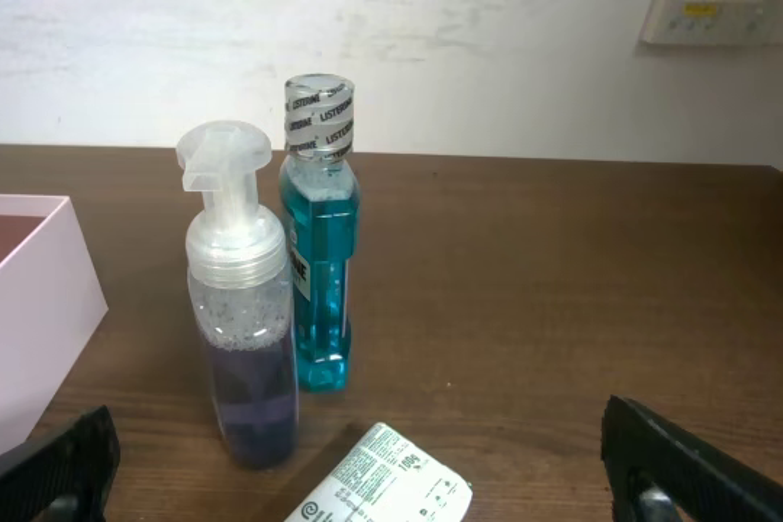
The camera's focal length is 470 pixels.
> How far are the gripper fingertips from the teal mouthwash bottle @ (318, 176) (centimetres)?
My estimate: 14.1 centimetres.
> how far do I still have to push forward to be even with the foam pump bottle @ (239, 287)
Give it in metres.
Roughly 0.092 metres ahead of the tips.
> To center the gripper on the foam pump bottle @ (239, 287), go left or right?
I'd say left.
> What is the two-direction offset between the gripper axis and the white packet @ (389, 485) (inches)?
Go 0.8 inches to the right and 4.2 inches down.
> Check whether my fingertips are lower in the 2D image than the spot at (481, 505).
No.
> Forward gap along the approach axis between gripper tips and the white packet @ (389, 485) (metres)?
Still 0.076 metres.
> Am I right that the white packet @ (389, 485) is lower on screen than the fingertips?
Yes.
